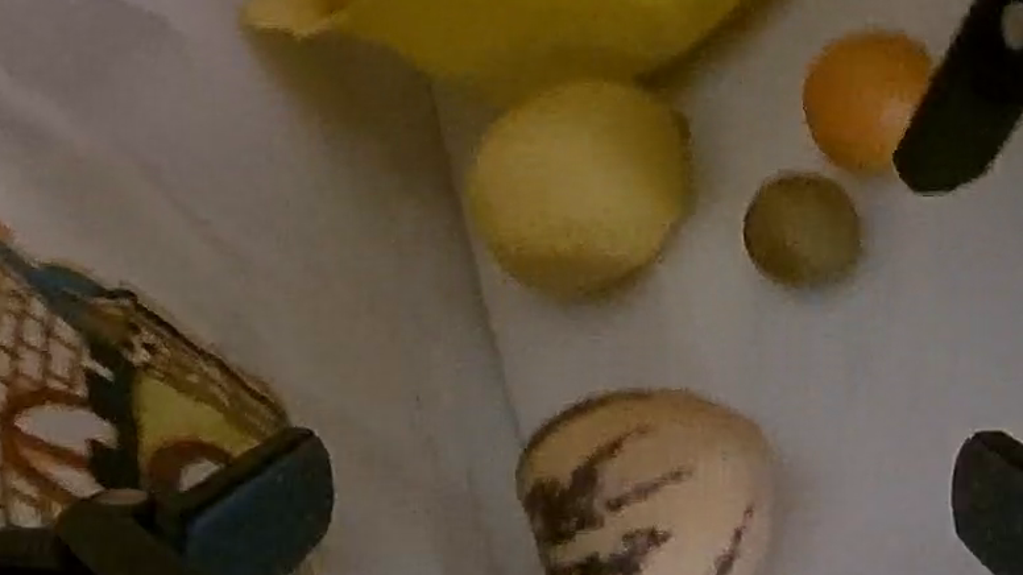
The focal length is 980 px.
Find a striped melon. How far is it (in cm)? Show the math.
Location: (643, 493)
Opposite edges: (531, 526), (771, 501)
Size in the image = sqrt((771 - 531)**2 + (526 - 501)**2) = 241 px
True size ~ 4.7 cm
Distance = focal length * true size / size in the image = 980 * 4.7 / 241 = 19.1 cm
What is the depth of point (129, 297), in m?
0.167
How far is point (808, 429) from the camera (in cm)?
20.9
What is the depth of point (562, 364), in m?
0.268
